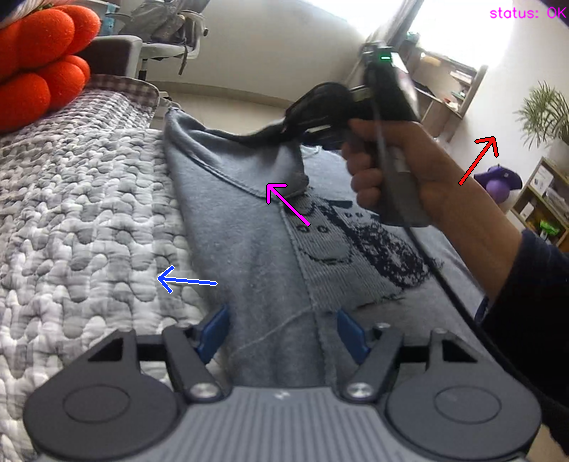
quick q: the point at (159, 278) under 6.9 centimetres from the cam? No
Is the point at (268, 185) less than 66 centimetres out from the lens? Yes
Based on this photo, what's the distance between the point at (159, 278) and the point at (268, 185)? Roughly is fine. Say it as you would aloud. Seventeen centimetres
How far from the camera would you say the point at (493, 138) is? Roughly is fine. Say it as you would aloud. One hundred thirty-three centimetres
